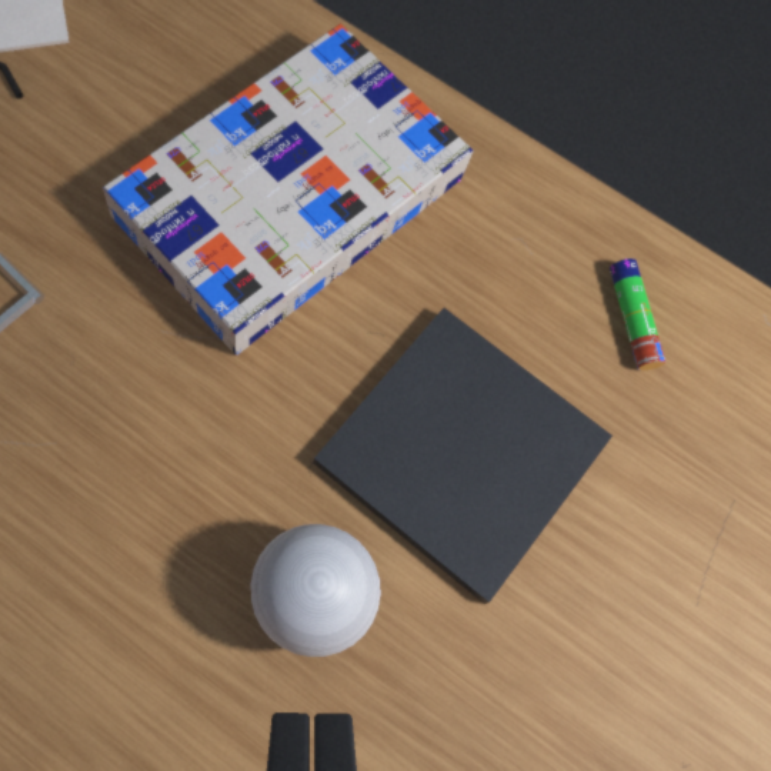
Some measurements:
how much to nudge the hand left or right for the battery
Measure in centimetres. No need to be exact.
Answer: right 13
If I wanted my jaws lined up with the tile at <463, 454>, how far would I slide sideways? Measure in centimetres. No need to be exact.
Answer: right 6
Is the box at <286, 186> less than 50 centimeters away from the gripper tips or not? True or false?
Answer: True
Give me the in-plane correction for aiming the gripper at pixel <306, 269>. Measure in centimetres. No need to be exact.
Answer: left 0, then up 9
